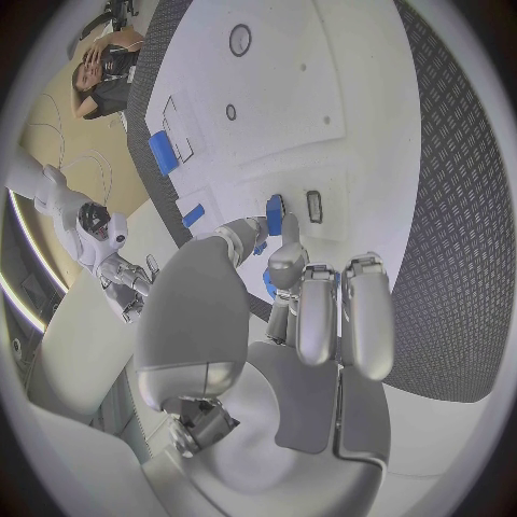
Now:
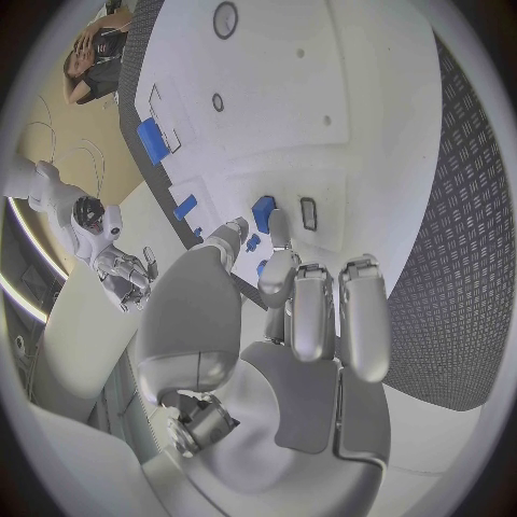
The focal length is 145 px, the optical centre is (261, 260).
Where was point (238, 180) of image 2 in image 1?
[247, 184]
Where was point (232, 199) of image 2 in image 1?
[240, 204]
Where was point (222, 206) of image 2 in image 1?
[230, 213]
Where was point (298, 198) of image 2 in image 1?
[305, 193]
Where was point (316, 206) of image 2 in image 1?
[321, 198]
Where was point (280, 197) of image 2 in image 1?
[287, 195]
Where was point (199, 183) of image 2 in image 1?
[208, 192]
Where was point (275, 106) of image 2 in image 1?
[282, 111]
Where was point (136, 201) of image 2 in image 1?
[140, 219]
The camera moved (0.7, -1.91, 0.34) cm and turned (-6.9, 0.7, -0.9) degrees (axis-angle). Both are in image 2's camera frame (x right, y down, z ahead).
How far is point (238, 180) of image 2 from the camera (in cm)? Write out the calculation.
In image 1: (247, 184)
Lens distortion: too large to triangulate
Depth by eye ≈ 13.3 cm
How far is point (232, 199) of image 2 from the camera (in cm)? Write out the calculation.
In image 1: (240, 204)
Lens distortion: too large to triangulate
Depth by eye ≈ 16.0 cm
